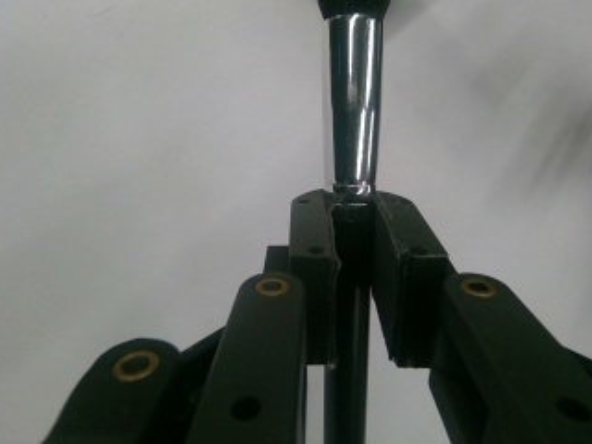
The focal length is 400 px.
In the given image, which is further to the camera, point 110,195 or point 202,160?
point 202,160

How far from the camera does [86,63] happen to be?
196 mm

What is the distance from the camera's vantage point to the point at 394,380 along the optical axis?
7.69 inches

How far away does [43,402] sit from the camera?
148mm

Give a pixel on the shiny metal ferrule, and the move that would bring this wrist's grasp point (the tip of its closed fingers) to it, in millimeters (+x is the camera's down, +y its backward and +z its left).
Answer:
[354, 102], offset (-31, 32, 2)

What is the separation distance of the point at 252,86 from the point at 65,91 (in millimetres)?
92

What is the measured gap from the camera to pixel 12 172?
0.170m

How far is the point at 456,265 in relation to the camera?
0.753 ft

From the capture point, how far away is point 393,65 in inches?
10.48

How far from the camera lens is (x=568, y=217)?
0.903 ft

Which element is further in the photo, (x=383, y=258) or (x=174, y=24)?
(x=174, y=24)

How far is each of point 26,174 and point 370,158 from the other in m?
0.156

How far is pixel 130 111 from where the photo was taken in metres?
0.195

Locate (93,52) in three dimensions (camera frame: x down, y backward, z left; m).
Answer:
(-0.084, -0.199, 0.100)

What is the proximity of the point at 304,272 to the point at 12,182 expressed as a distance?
6.07 inches

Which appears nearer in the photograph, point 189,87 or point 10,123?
point 10,123

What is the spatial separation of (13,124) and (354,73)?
16.6cm

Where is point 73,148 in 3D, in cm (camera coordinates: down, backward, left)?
(-3.3, -18.1, 10.0)
